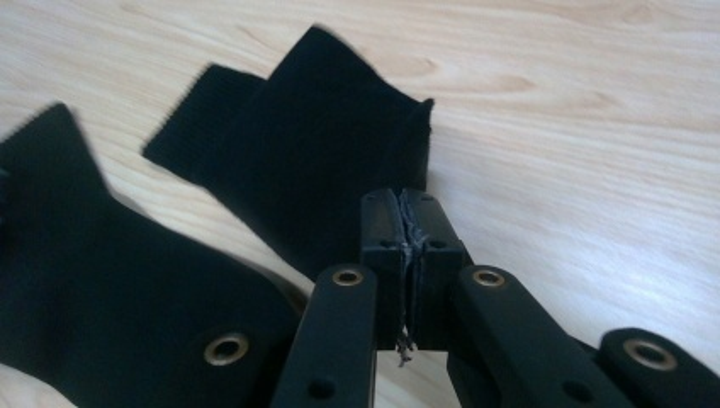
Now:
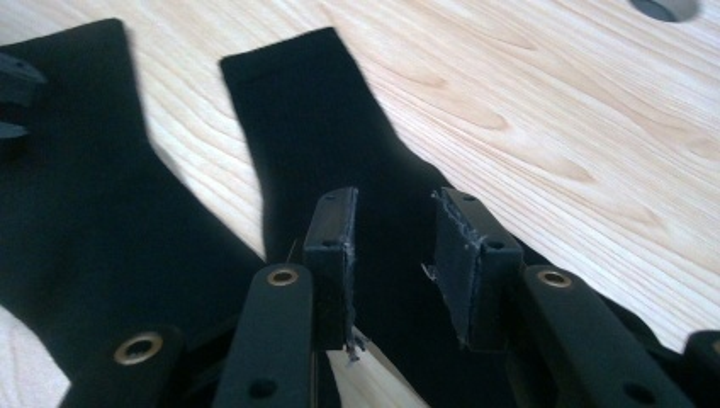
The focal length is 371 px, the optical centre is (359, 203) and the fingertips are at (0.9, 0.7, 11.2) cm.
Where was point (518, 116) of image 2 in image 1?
[443, 53]
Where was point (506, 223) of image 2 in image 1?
[454, 155]
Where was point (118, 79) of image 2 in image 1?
[75, 154]
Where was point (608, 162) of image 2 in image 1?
[543, 62]
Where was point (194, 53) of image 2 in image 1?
[140, 110]
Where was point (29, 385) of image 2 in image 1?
out of view
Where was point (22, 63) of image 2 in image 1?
out of view
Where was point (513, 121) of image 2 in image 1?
[440, 59]
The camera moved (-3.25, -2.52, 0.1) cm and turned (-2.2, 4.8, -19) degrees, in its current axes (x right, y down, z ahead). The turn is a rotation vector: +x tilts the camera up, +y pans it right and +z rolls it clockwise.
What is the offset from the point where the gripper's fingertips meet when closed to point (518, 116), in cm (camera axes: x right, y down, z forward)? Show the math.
In image 1: (443, 53)
Lens distortion: small
Corrected for the turn = (443, 53) rotated by (2.2, -4.8, 19) degrees = (458, 70)
Parallax in x = 458 − 518 = -60 px
Pixels from centre = 458 − 359 = 99 px
Depth = (focal length × move right − pixels from centre × move ahead) ÷ parallax = (371 × (-3.25) − 99 × 0.1) ÷ (-60) = (-1205.75 − 9.9) ÷ (-60) = -1215.65 ÷ (-60) = 20.3 cm
Right of the camera = (x − centre x) × depth ÷ focal length = (518 − 359) × 20.3 ÷ 371 = 8.7 cm
Down from the camera = (y − centre y) × depth ÷ focal length = (116 − 203) × 20.3 ÷ 371 = -4.8 cm
Offset = (right, down, depth) − fingertips = (8.7, -4.8, 20.3) − (0.9, 0.7, 11.2) = (7.8, -5.5, 9.1) cm
Between the fingers? no
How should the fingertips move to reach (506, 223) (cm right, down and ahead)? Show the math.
In image 1: (454, 155)
Lens distortion: small
Corrected for the turn = (454, 155) rotated by (2.2, -4.8, 19) degrees = (435, 170)
Parallax in x = 435 − 506 = -71 px
Pixels from centre = 435 − 359 = 76 px
Depth = (focal length × move right − pixels from centre × move ahead) ÷ parallax = (371 × (-3.25) − 76 × 0.1) ÷ (-71) = (-1205.75 − 7.6) ÷ (-71) = -1213.35 ÷ (-71) = 17.1 cm
Right of the camera = (x − centre x) × depth ÷ focal length = (506 − 359) × 17.1 ÷ 371 = 6.8 cm
Down from the camera = (y − centre y) × depth ÷ focal length = (223 − 203) × 17.1 ÷ 371 = 0.9 cm
Offset = (right, down, depth) − fingertips = (6.8, 0.9, 17.1) − (0.9, 0.7, 11.2) = (5.9, 0.2, 5.9) cm
Between the fingers? no
